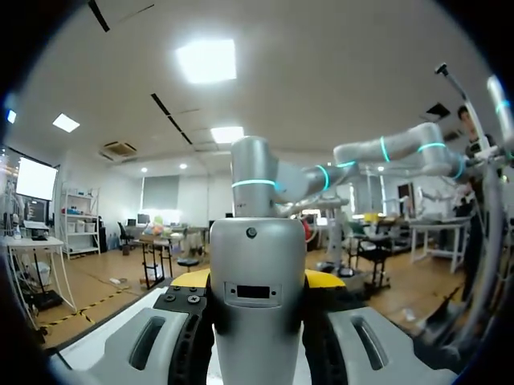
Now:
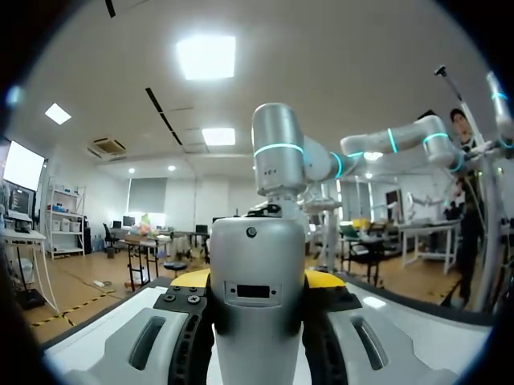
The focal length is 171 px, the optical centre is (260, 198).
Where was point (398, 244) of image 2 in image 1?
[408, 239]
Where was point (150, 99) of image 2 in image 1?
[156, 103]
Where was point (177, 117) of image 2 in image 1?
[185, 118]
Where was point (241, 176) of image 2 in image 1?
hidden
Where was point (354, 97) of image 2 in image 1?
[360, 92]
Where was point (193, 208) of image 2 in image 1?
[207, 203]
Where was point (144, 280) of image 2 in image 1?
[159, 276]
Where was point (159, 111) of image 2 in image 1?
[166, 114]
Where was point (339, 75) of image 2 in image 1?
[343, 71]
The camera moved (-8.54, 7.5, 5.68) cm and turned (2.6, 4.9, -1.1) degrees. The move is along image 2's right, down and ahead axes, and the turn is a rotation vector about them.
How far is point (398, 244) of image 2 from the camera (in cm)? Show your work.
Match in image 1: (408, 239)
Lens distortion: too large to triangulate
Depth by eye ≈ 339.9 cm
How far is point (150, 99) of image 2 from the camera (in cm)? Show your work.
Match in image 1: (156, 103)
Lens distortion: too large to triangulate
Depth by eye ≈ 173.0 cm
